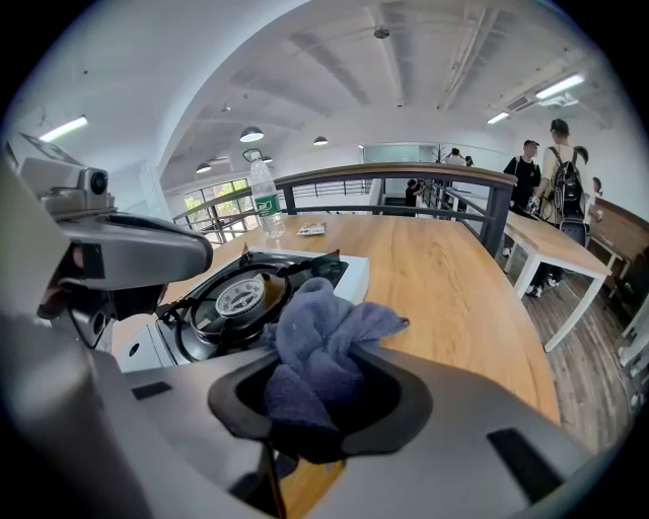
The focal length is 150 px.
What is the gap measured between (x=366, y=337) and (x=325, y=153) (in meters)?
6.377

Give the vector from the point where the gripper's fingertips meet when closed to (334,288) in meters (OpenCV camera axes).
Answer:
(0.018, -0.027, 0.062)

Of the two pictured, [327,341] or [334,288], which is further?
[334,288]

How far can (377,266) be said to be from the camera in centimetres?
33.3

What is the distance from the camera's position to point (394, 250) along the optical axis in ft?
1.246

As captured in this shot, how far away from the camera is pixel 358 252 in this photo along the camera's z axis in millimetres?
395

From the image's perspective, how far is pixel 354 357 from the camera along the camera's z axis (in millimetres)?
82

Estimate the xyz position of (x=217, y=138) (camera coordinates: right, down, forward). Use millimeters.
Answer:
(-3173, -3761, 3182)

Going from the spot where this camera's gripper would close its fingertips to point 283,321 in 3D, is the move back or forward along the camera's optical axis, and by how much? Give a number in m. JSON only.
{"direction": "back", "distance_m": 0.021}

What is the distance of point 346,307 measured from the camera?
105 millimetres

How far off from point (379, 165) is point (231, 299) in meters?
0.808

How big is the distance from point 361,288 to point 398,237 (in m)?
0.328

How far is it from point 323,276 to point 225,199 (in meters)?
1.663

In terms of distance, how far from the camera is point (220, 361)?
0.063 metres

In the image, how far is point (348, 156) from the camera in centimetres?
476.0

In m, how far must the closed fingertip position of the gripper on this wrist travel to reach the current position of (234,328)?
0.074

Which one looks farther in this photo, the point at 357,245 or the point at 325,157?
the point at 325,157

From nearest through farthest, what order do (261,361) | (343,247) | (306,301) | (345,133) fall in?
1. (261,361)
2. (306,301)
3. (343,247)
4. (345,133)

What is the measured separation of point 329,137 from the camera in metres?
4.450

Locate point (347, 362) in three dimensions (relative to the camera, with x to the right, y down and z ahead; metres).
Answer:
(0.014, 0.058, 0.082)

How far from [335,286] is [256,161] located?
0.536 metres

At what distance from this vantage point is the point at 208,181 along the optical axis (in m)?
4.051

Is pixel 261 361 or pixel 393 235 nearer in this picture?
pixel 261 361

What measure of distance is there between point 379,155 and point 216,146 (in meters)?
5.372

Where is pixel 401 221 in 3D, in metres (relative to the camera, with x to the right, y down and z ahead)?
(0.311, -0.178, 0.571)

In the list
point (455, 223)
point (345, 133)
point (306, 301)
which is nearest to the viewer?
point (306, 301)

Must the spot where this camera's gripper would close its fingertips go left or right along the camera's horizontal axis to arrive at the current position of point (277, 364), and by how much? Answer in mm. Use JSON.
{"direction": "left", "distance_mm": 19}
